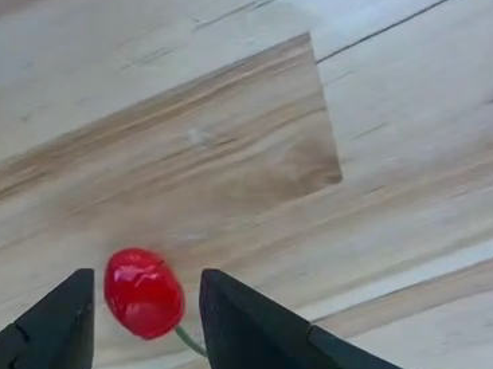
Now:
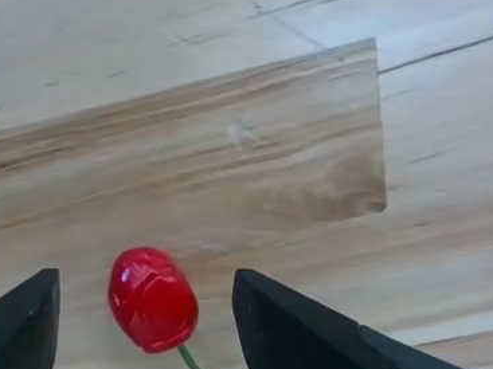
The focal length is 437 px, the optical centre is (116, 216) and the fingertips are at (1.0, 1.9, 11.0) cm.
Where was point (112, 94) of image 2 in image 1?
[80, 118]
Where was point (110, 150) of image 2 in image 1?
[87, 168]
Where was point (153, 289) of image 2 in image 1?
[141, 286]
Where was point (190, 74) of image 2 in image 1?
[146, 90]
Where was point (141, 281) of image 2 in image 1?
[130, 280]
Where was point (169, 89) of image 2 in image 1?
[131, 106]
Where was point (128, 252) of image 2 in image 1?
[116, 255]
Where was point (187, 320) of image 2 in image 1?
[174, 308]
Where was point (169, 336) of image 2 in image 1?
[161, 323]
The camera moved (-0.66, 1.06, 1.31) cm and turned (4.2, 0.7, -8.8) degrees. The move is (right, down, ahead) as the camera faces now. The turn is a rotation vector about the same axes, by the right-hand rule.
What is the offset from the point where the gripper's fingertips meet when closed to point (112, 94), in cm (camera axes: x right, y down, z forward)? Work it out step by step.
Match in image 1: (80, 118)
Lens distortion: small
Corrected for the turn = (80, 118) rotated by (-4.2, -0.7, 8.8) degrees = (88, 146)
Disparity in y = 146 - 94 = 52 px
Pixels from centre = 146 - 216 = -70 px
Depth = (focal length · move down - pixels from centre · move ahead) / disparity = (437 · 1.06 - (-70) · 1.31) / 52 = (463.22 - (-91.7)) / 52 = 554.92 / 52 = 10.7 cm
Right of the camera = (x - centre x) · depth / focal length = (112 - 116) · 10.7 / 437 = -0.1 cm
Down from the camera = (y - centre y) · depth / focal length = (94 - 216) · 10.7 / 437 = -3.0 cm
Offset = (right, down, depth) - fingertips = (-0.1, -3.0, 10.7) - (1.0, 1.9, 11.0) = (-1.1, -4.9, -0.3) cm
Between the fingers? no
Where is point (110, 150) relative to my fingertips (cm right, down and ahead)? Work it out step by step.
Match in image 1: (87, 168)
Lens distortion: small
Corrected for the turn = (87, 168) rotated by (-4.2, -0.7, 8.8) degrees = (87, 196)
Disparity in y = 196 - 150 = 46 px
Pixels from centre = 196 - 216 = -20 px
Depth = (focal length · move down - pixels from centre · move ahead) / disparity = (437 · 1.06 - (-20) · 1.31) / 46 = (463.22 - (-26.2)) / 46 = 489.42 / 46 = 10.6 cm
Right of the camera = (x - centre x) · depth / focal length = (110 - 116) · 10.6 / 437 = -0.1 cm
Down from the camera = (y - centre y) · depth / focal length = (150 - 216) · 10.6 / 437 = -1.6 cm
Offset = (right, down, depth) - fingertips = (-0.1, -1.6, 10.6) - (1.0, 1.9, 11.0) = (-1.1, -3.5, -0.4) cm
Between the fingers? no
